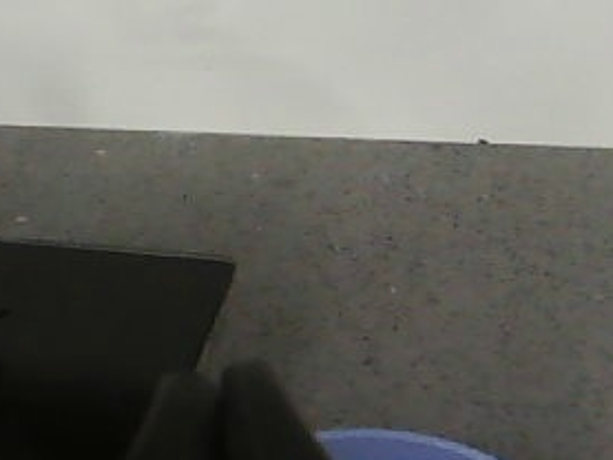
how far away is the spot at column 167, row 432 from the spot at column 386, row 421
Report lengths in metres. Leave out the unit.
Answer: 0.342
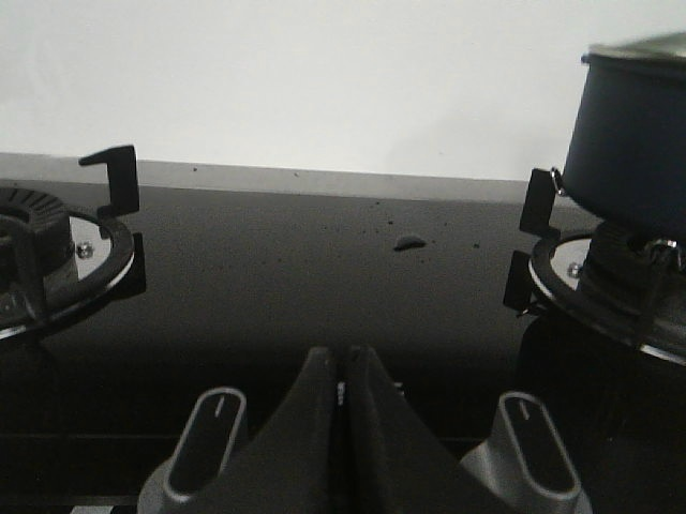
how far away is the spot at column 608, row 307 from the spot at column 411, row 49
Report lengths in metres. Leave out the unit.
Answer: 0.323
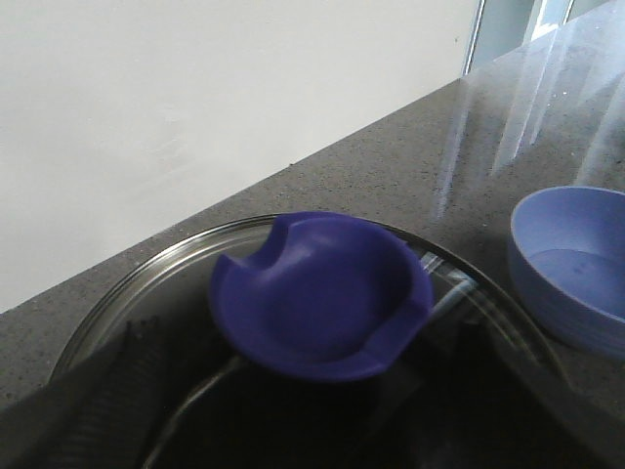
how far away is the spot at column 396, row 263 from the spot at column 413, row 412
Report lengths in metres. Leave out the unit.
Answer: 0.088
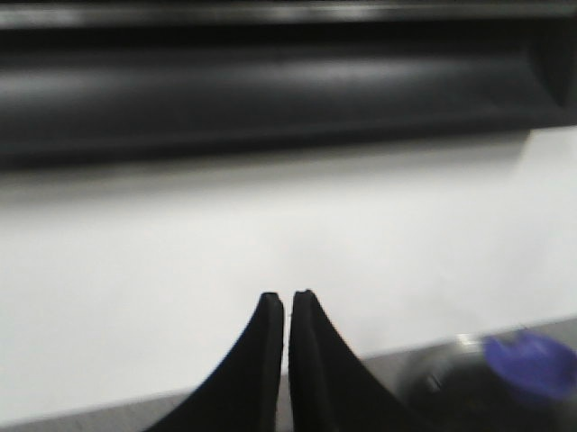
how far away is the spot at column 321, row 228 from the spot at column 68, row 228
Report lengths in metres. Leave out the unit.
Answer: 0.266
